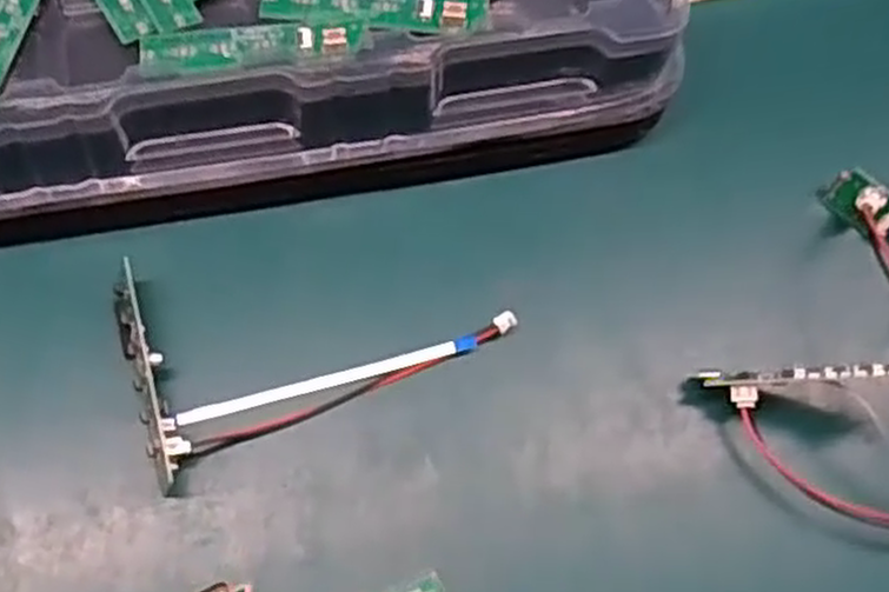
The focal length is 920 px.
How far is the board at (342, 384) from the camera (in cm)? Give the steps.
Edges: (121, 270), (518, 326)
Physical size ≈ 14.4 cm
Apparent size = √((518 − 121)² + (326 − 270)²) = 401 px
Distance from the camera = focal length × physical size ÷ apparent size = 920 × 14.4 ÷ 401 = 33.0 cm
